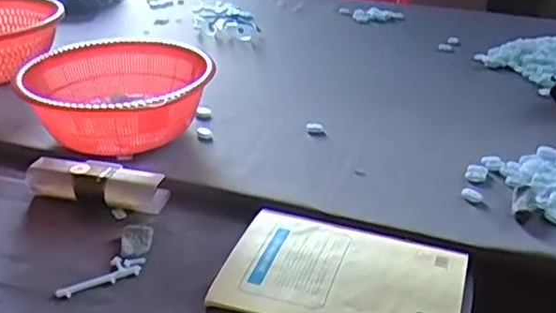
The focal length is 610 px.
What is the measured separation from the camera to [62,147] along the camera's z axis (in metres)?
0.742

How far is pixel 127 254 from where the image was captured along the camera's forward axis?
586 millimetres

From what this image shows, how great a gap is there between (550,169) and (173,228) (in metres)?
0.427

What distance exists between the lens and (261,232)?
599mm

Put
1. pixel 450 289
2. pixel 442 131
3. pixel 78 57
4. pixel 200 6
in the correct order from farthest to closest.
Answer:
pixel 200 6 > pixel 442 131 > pixel 78 57 > pixel 450 289

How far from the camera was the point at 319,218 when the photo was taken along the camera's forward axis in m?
0.629

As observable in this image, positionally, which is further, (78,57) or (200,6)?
(200,6)

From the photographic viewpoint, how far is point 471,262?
576mm

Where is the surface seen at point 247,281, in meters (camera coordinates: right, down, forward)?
(-0.028, 0.113, 0.544)

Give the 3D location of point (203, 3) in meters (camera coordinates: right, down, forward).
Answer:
(-0.176, -0.364, 1.435)

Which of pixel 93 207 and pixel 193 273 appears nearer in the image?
pixel 193 273

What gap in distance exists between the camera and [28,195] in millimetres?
685

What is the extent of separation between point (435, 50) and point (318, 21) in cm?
31.1

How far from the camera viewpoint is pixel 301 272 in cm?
54.5

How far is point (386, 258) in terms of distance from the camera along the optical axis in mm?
557

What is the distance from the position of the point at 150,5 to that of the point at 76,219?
3.095 feet

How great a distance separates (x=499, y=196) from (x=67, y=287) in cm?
45.0

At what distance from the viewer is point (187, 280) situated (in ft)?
1.829

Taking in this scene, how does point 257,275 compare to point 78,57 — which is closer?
point 257,275

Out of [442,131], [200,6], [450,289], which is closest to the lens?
[450,289]

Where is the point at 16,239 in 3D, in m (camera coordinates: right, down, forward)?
(-0.271, 0.086, 0.623)

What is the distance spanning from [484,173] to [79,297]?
457 mm

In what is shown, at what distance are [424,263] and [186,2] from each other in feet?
3.553
